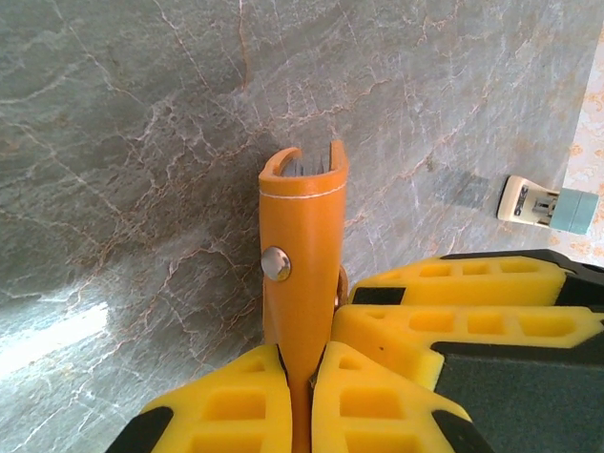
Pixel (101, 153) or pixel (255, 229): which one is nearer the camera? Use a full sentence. When pixel (101, 153) and pixel (255, 229) are compared by distance to the camera, the closer is pixel (101, 153).
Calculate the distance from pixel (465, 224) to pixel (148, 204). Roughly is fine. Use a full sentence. In the real scene, pixel (465, 224) and pixel (148, 204) are separated by 25 cm, point to point.
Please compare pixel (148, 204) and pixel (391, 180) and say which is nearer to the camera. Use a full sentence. Looking at pixel (148, 204) and pixel (391, 180), the camera sits closer to pixel (148, 204).
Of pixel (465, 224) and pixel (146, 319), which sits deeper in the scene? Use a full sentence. Between pixel (465, 224) and pixel (146, 319), the one lying at greater depth is pixel (465, 224).
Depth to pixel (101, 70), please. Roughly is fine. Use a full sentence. The photo places pixel (101, 70) at a depth of 9 cm.
